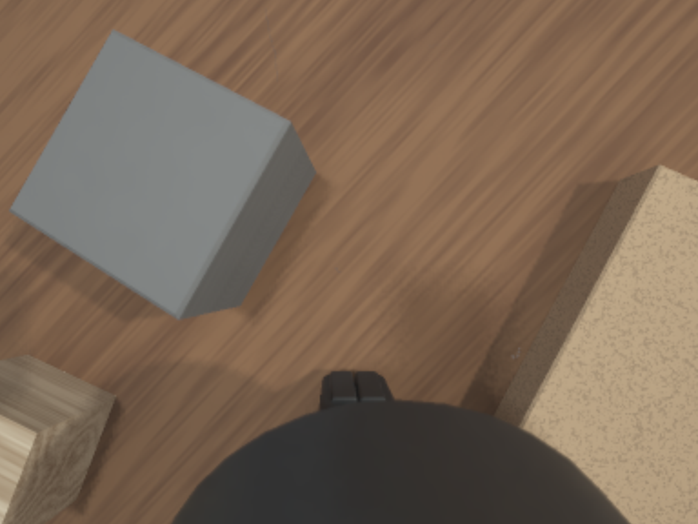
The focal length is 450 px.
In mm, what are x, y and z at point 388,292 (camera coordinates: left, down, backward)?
(-13, 10, -161)

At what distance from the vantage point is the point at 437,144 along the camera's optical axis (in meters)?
0.162

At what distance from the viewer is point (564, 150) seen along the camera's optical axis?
0.525ft

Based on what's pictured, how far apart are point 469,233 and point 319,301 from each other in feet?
0.190

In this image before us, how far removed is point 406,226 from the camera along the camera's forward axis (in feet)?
0.529

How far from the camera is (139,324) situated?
164mm

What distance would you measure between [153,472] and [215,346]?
0.168 ft

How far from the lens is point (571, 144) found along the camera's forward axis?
0.160m

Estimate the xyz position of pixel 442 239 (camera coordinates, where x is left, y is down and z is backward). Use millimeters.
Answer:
(-32, -8, -161)

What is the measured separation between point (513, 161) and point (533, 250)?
3.1 cm

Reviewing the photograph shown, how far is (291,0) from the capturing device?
0.544 ft

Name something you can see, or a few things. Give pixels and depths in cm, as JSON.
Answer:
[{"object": "box", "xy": [664, 372], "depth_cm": 13.5}, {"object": "block", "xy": [166, 181], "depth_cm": 10.8}]

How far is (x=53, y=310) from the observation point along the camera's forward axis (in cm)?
16.6

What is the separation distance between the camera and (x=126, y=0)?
0.169m
